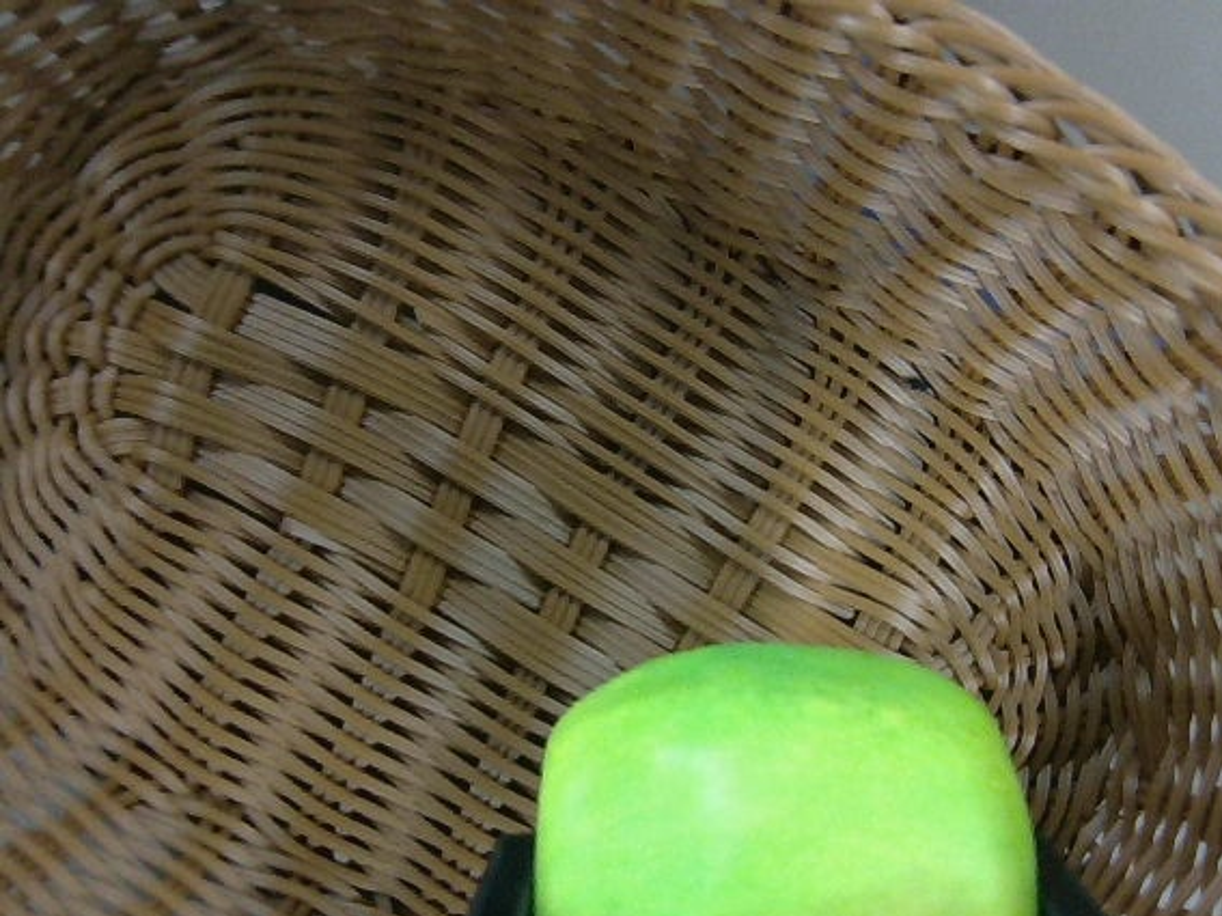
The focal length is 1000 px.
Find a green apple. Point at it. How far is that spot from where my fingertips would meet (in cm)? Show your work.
Where the fingertips would meet: pixel (770, 884), depth ≈ 16.0 cm
Green apple: pixel (787, 839), depth ≈ 11.5 cm
Forward = object depth - fingertip depth = 11.5 - 16.0 = -4.5 cm
Right of the fingertips ≈ -0.1 cm
Down from the fingertips ≈ -2.2 cm
Straight-line distance = sqrt(forward^2 + right^2 + down^2) = sqrt((-4.5)^2 + (-0.1)^2 + (-2.2)^2) = 5.0 cm
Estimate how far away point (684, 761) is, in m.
0.124
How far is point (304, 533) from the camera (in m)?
0.222
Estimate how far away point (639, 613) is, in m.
0.224
